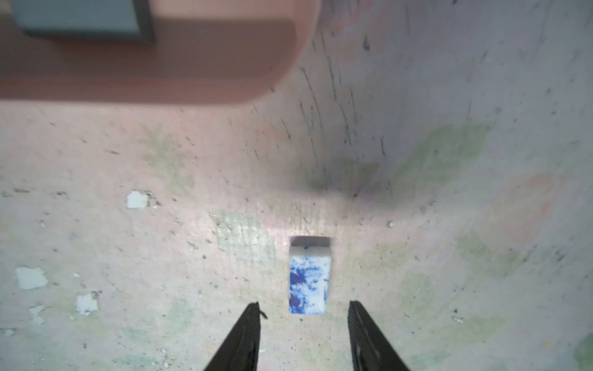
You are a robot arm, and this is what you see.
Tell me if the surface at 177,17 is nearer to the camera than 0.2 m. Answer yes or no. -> yes
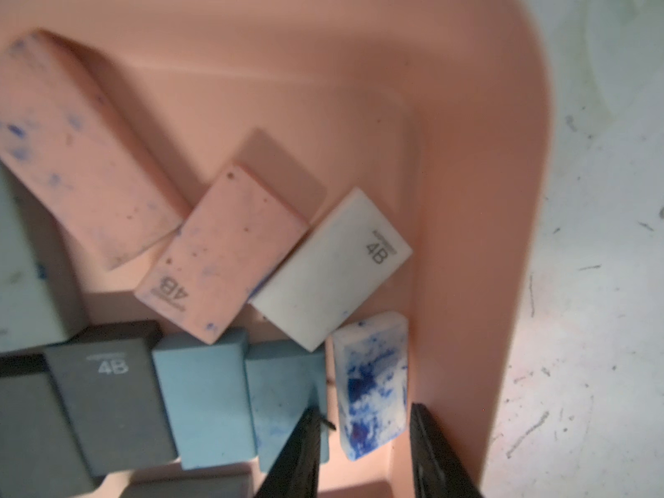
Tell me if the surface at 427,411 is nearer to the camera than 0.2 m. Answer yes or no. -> yes
